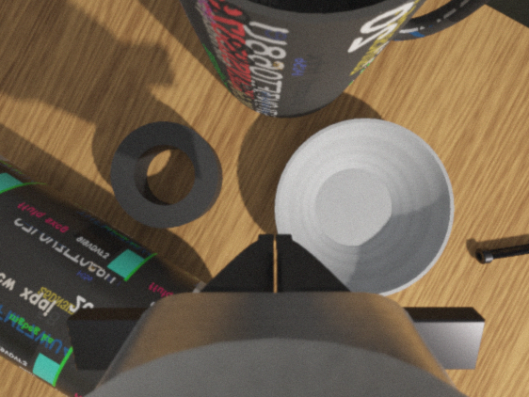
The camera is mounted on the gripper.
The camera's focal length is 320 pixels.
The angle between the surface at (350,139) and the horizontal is 45 degrees.
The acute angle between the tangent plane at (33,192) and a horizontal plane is 76 degrees.
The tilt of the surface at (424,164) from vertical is 40 degrees.
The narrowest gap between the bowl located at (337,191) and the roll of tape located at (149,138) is 3.2 centimetres.
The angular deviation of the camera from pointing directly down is 1 degree.
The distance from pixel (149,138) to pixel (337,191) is 10.8 centimetres.
